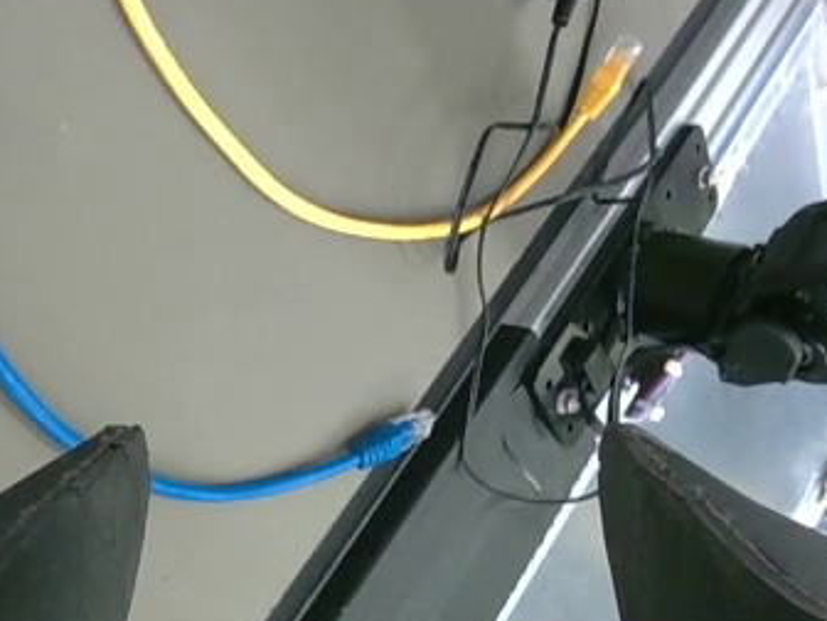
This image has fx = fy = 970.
- Along the approach direction, how far is the yellow plug at pixel (611, 75) past the fingertips?
- ~12.2 inches.
- In this picture, the yellow plug at pixel (611, 75) is left of the gripper or right?
- Right.
